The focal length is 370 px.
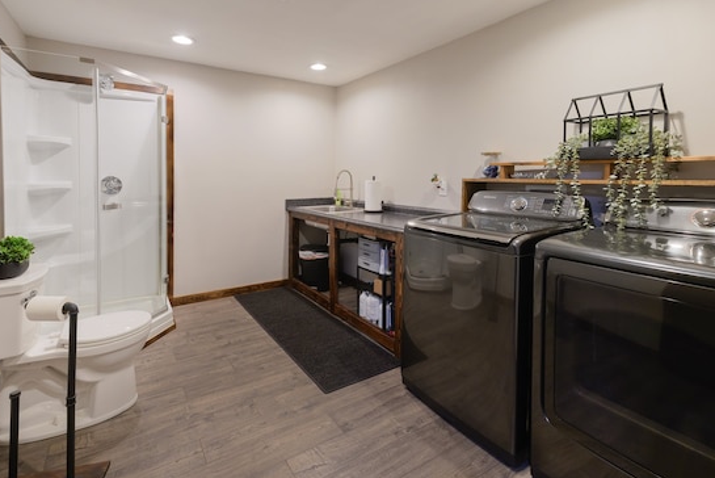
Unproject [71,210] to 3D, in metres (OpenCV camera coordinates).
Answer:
(-2.33, -0.23, 2.91)

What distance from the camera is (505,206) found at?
2.40 m

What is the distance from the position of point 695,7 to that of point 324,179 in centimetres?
332

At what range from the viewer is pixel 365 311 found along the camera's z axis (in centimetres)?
307

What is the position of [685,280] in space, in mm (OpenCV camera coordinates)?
(990, 125, 1191)

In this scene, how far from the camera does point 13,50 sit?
7.67ft

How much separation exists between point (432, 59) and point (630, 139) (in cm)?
178

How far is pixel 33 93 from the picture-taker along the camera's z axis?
2633 millimetres

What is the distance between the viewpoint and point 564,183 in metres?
2.14

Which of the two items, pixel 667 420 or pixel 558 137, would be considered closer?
pixel 667 420

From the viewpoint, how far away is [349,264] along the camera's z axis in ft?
13.6

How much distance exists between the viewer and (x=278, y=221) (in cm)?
418

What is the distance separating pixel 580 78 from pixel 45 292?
3.84 m

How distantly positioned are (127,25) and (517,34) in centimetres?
272

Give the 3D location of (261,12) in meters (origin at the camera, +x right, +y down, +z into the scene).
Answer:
(-0.64, -1.50, 2.43)

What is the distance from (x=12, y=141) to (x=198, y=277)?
1.84m

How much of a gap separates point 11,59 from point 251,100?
1.93 metres

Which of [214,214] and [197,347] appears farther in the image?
[214,214]

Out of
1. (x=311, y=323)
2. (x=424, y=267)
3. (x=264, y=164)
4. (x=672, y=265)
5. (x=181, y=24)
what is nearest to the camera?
(x=672, y=265)

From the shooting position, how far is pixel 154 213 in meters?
3.25

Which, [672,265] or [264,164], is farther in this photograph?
[264,164]

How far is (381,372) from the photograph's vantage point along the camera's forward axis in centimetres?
249

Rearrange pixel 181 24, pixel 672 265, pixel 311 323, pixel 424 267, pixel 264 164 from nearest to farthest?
pixel 672 265
pixel 424 267
pixel 181 24
pixel 311 323
pixel 264 164
